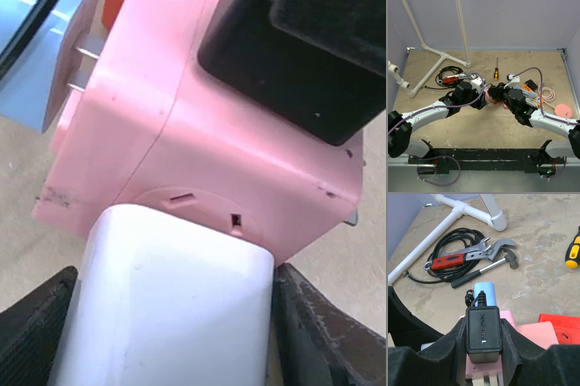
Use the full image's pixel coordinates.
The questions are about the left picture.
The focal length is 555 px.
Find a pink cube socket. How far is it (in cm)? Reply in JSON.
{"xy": [193, 125], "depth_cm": 10.5}
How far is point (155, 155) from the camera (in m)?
0.111
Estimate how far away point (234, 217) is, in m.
0.123
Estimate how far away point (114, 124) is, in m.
0.107
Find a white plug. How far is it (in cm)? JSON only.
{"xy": [163, 344], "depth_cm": 10.7}
